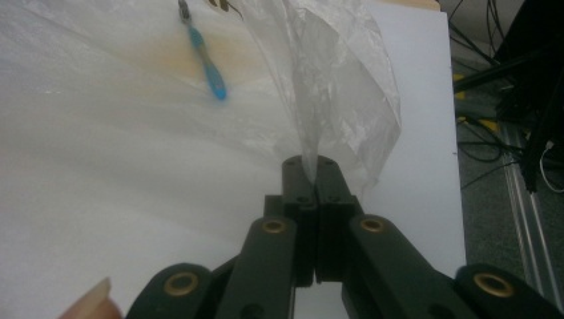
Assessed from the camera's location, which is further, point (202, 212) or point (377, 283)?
point (202, 212)

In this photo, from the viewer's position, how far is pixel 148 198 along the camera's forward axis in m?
0.205

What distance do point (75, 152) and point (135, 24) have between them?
0.621 ft

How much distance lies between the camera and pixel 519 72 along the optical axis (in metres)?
1.101

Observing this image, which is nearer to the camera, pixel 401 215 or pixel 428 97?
pixel 401 215

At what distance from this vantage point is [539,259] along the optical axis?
905mm

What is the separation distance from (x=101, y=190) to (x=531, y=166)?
130.8 cm

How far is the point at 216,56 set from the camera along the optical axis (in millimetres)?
309

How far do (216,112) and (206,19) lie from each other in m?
0.163

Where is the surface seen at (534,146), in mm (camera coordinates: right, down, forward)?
(915, -46, 1040)

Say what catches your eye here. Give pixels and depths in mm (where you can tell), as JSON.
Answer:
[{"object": "blue-handled toothbrush", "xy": [205, 63], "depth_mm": 298}, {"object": "film", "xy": [333, 85]}]

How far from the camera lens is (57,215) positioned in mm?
195

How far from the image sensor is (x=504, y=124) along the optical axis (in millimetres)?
1210

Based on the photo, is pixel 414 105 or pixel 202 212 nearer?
pixel 202 212

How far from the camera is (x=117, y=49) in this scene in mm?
308

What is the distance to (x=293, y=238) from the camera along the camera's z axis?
6.7 centimetres

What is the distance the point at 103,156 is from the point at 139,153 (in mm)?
27

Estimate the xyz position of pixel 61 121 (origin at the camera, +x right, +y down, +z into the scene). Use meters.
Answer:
(-0.187, -0.032, 0.245)
